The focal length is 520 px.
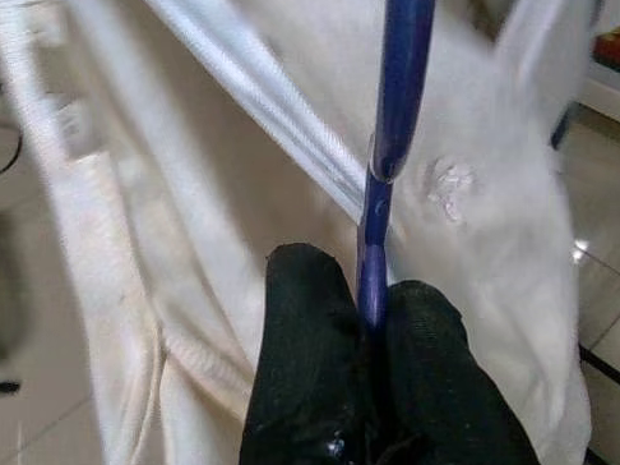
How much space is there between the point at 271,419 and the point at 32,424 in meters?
1.043

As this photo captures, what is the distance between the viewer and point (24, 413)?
0.933 meters

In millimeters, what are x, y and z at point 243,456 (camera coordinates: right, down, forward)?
(-8, 27, 60)

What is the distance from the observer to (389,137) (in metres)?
0.072

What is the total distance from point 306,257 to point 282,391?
31 mm

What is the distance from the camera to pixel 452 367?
6.5 centimetres

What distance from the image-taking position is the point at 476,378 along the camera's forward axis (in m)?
0.065

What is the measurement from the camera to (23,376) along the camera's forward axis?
979 mm

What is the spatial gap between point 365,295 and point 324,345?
0.057 ft

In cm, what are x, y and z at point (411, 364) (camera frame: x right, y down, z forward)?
(1.3, 1.8, 6.6)

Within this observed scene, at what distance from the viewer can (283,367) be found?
0.064 m

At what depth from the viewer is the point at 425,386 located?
6.3 cm

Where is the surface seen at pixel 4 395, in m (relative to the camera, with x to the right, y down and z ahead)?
(-0.577, 0.308, 0.963)

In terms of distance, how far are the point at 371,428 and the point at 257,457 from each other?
0.045ft

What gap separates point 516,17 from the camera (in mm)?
292

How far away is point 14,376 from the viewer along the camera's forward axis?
98.4 cm
